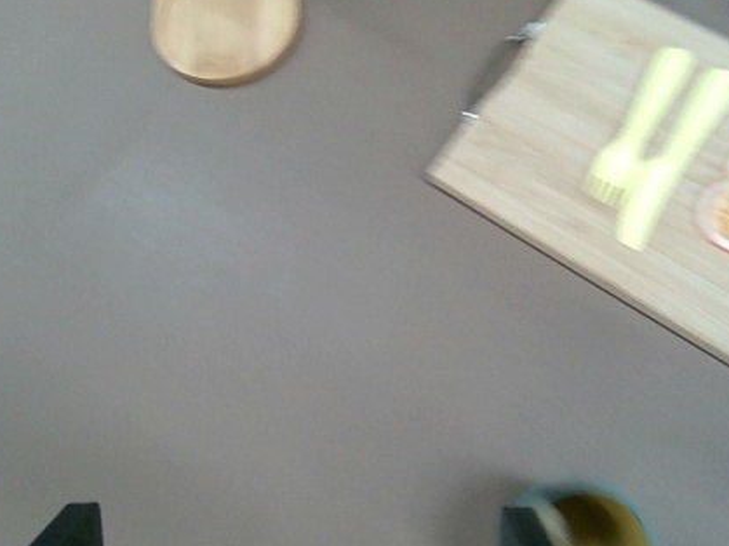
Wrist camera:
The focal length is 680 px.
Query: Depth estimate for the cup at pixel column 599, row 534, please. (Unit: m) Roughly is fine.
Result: 0.46 m
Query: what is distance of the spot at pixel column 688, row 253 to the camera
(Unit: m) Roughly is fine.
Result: 0.51 m
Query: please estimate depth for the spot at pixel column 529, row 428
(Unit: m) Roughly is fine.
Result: 0.50 m
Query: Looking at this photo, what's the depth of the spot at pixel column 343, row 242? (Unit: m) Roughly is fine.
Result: 0.55 m
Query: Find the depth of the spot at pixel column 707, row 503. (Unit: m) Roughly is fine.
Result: 0.47 m
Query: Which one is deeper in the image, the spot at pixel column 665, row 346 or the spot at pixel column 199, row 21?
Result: the spot at pixel column 199, row 21
